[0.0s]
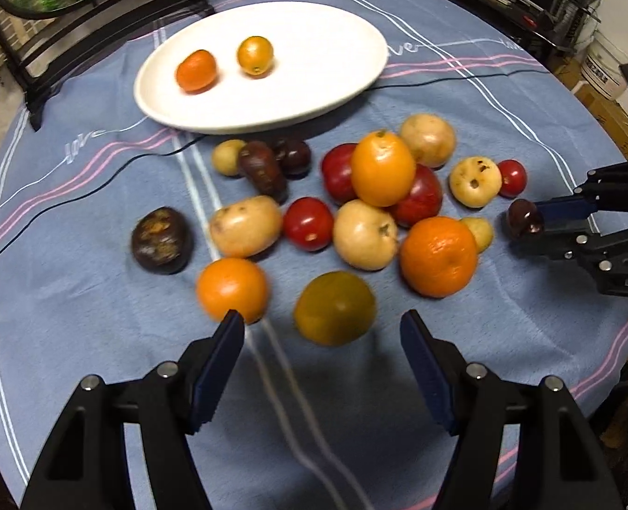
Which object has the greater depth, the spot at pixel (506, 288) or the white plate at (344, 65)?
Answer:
the white plate at (344, 65)
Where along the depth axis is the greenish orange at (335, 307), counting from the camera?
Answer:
13.5 cm
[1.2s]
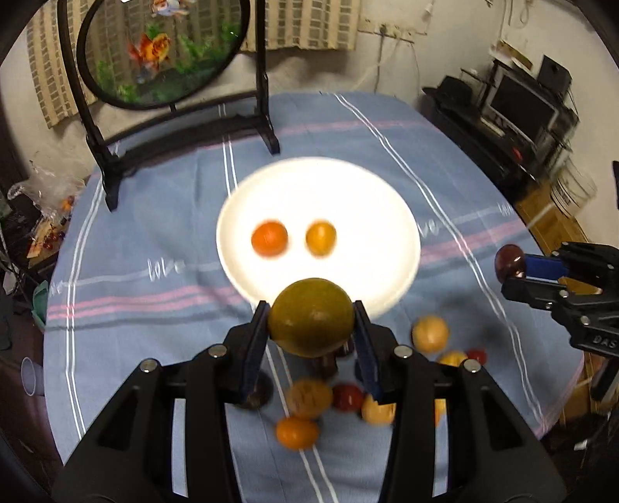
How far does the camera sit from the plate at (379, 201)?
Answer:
33.7 cm
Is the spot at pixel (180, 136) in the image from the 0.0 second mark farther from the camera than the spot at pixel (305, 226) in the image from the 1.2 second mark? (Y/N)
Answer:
N
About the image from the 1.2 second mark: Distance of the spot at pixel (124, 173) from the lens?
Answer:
38.1 cm
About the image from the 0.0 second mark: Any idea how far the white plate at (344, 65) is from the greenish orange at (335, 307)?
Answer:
24.2 cm
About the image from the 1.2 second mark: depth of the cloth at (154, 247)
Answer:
28.7 cm
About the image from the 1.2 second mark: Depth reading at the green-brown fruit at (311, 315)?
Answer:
10.0 cm
